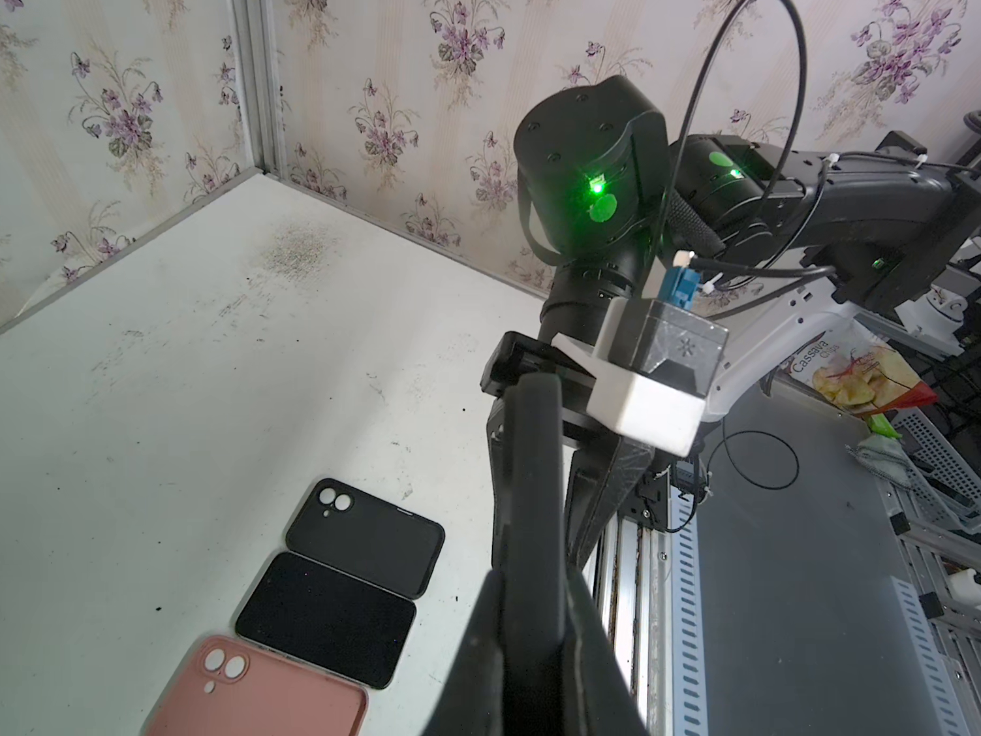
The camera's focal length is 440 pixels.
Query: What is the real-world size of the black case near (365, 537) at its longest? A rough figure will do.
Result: 0.15 m
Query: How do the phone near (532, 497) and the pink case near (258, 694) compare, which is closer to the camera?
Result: the phone
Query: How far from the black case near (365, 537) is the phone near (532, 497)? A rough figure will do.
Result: 0.45 m
